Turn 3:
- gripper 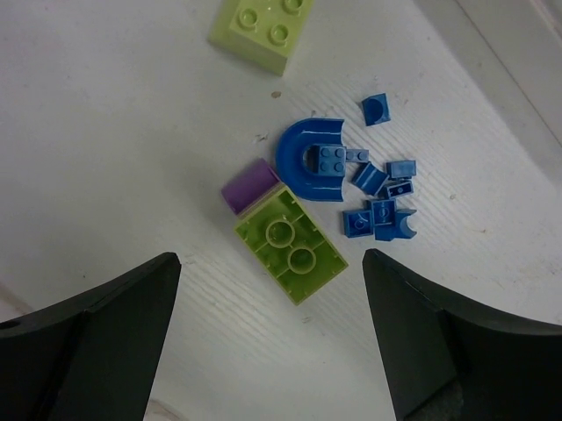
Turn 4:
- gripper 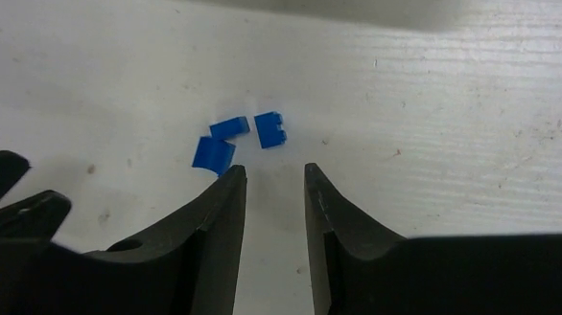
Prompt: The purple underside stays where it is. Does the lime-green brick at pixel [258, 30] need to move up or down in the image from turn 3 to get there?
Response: down

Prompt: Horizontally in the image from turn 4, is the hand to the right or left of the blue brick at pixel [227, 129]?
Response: right

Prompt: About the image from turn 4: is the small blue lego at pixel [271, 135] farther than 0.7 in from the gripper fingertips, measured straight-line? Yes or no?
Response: Yes

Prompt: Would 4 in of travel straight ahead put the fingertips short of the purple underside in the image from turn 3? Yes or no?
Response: No

